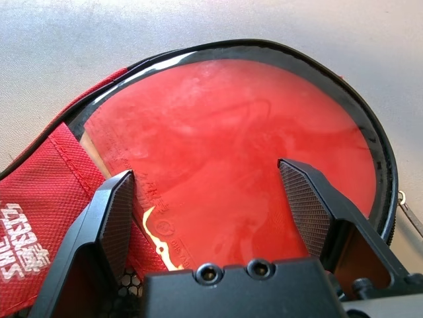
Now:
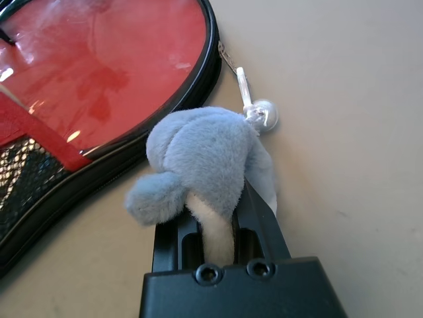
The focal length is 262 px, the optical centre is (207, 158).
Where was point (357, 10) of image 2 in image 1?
out of view
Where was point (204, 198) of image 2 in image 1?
out of view
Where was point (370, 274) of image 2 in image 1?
out of view
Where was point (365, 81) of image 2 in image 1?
out of view
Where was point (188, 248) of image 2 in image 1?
on the gripper
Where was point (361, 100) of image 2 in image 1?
out of view
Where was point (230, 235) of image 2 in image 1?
out of view
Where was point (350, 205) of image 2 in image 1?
out of view
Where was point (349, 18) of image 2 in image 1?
out of view
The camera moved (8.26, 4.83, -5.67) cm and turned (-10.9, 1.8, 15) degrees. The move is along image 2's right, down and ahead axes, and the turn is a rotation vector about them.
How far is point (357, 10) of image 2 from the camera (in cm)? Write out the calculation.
Match in image 1: out of view, so can't triangulate
Depth by eye ≈ 20.7 cm
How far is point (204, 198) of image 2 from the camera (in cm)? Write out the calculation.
Match in image 1: out of view, so can't triangulate
Depth by eye ≈ 9.8 cm
